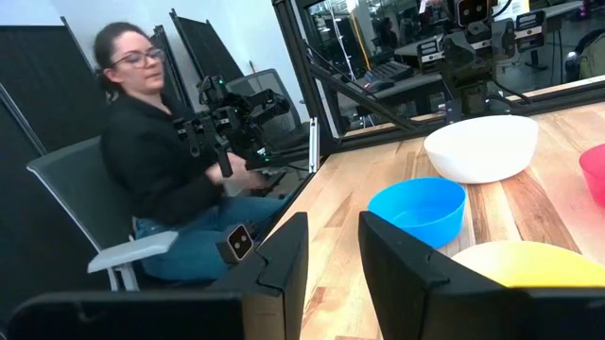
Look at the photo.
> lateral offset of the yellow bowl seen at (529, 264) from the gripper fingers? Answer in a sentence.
Taken left-right from the claw, the yellow bowl seen at (529, 264) is located 7.0 in to the right.
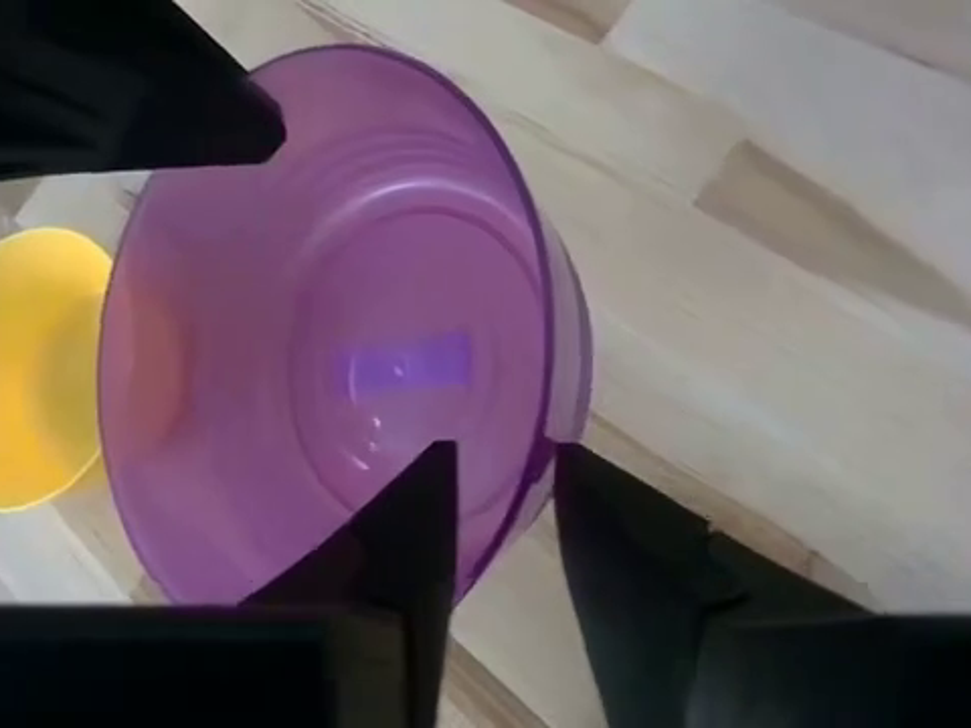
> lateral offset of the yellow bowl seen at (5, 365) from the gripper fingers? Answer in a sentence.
Taken left-right from the claw, the yellow bowl seen at (5, 365) is located 8.9 in to the left.
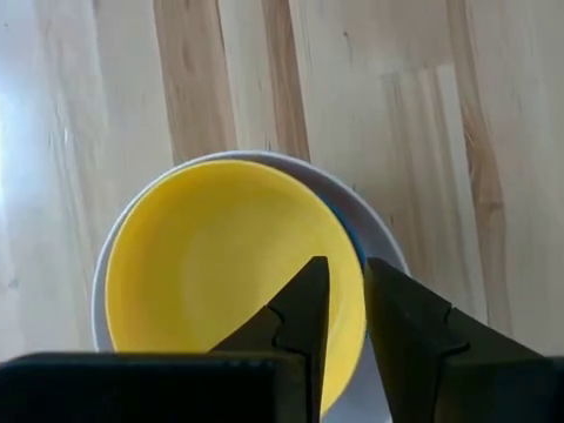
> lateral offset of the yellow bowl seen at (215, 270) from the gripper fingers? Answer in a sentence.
Taken left-right from the claw, the yellow bowl seen at (215, 270) is located 2.3 in to the left.
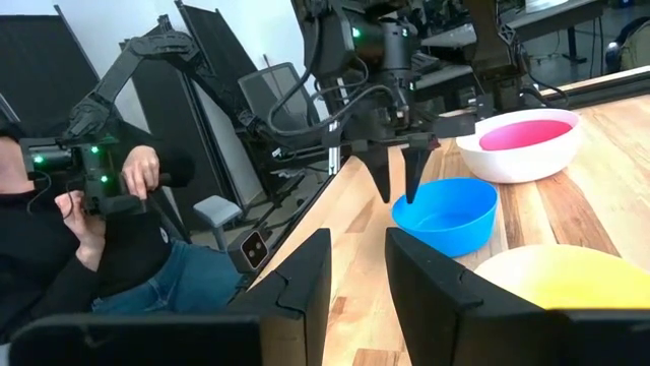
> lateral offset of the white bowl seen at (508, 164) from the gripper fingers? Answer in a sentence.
Taken left-right from the claw, the white bowl seen at (508, 164) is located 9.1 in to the right.
